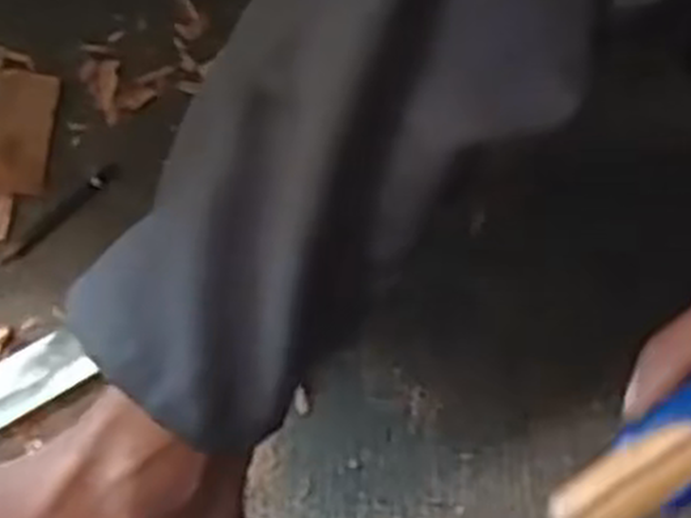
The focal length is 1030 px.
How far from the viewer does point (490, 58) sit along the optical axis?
0.325 metres

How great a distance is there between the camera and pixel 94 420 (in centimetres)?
42.4

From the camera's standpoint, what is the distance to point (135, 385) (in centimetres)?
41.6

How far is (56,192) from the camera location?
57.5 cm

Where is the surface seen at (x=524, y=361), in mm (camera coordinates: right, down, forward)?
(95, 54, 570)

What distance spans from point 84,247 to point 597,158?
0.933 feet

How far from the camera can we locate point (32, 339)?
1.834 feet

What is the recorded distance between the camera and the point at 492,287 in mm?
575

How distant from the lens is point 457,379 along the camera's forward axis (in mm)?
569

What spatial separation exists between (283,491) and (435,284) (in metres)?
0.137

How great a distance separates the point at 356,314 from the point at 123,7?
292 mm

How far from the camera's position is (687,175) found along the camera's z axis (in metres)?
0.550

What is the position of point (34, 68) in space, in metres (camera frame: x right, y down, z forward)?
(-0.184, -0.112, 0.587)

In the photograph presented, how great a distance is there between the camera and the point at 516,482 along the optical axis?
55.8 centimetres

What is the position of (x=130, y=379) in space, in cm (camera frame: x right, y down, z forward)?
(-8.7, 4.8, 41.4)

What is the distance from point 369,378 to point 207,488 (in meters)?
0.142

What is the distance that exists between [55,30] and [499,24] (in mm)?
358
